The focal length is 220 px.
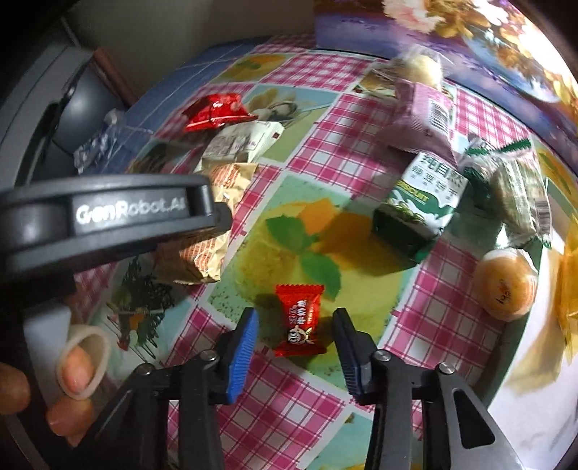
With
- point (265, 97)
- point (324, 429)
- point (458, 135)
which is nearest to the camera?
point (324, 429)

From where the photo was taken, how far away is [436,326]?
111 mm

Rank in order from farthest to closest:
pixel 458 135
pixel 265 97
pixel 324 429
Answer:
pixel 265 97 > pixel 458 135 > pixel 324 429

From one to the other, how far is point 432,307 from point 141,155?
371 millimetres

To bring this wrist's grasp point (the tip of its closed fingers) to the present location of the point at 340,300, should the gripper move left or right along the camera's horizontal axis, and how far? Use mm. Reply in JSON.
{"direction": "right", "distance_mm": 27}

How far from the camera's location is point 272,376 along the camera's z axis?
0.400 ft

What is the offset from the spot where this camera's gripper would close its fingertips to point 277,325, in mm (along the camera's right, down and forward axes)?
(-10, 7, 3)

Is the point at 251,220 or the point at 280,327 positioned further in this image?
the point at 251,220

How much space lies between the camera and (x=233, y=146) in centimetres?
16.7

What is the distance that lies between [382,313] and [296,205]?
94 mm

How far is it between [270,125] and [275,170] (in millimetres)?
48

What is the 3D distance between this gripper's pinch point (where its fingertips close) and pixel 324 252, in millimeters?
44

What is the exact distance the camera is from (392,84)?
18.4 centimetres

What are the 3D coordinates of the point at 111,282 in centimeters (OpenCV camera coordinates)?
(-19.2, 3.0, 17.7)

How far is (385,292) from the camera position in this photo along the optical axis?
0.125 m

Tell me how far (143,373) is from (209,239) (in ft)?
0.280

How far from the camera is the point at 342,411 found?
107mm

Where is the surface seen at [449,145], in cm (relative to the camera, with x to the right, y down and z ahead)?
(11.5, -8.0, 11.8)

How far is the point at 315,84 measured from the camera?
20.5 centimetres

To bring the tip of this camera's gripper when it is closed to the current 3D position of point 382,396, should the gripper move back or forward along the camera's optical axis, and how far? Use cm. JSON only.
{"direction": "back", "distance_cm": 7.3}

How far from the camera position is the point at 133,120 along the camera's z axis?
12.41 inches

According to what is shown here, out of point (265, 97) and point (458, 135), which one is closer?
point (458, 135)

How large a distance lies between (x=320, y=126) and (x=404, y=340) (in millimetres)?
185

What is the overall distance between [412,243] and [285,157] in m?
0.121

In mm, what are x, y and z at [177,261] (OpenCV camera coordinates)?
(-69, 4, 121)

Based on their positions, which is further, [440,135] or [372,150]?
[372,150]

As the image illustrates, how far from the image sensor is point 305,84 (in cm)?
20.8
